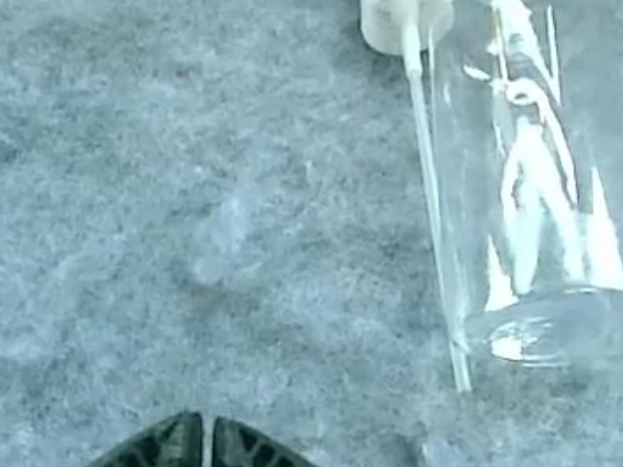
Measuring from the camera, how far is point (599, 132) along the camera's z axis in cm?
21.1

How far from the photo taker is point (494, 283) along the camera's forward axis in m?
0.19

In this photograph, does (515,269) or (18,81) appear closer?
(515,269)

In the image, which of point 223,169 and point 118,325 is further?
point 223,169

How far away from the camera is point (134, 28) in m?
0.22

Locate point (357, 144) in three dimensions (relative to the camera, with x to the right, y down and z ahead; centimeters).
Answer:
(1.2, -2.3, 20.6)

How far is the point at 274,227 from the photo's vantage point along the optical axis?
19.4 cm

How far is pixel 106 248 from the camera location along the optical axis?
0.19m

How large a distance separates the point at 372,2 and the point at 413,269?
7.0 centimetres

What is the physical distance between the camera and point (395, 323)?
18.3 cm

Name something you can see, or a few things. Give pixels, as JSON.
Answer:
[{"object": "uncapped clear cylindrical bottle", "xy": [550, 197]}]

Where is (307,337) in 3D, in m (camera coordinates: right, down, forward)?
(-0.001, 0.024, 0.180)

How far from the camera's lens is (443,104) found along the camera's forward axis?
212 millimetres

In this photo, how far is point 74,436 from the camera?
0.17 m

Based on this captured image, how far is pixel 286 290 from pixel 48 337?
2.21 inches

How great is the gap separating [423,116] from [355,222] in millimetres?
32

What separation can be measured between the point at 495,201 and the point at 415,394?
5.4 cm
